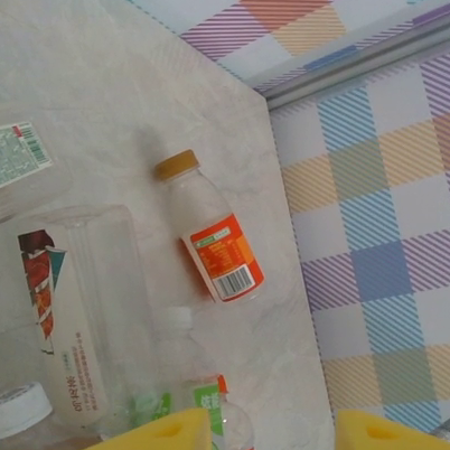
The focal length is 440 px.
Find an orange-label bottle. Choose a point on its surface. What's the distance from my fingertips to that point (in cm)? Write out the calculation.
Where the fingertips would meet: pixel (272, 433), depth ≈ 9.3 cm
Orange-label bottle: pixel (222, 247), depth ≈ 42.2 cm
Ahead = object depth − fingertip depth = 42.2 − 9.3 = 32.9 cm
Right of the fingertips ≈ -4.5 cm
Down from the fingertips ≈ -5.3 cm
Distance = √(ahead² + right² + down²) = √(32.9² + (-4.5)² + (-5.3)²) = 33.6 cm
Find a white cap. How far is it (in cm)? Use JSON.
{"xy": [10, 413], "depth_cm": 21.5}
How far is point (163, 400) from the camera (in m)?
0.317
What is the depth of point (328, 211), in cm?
76.2
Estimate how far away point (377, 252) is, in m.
0.730
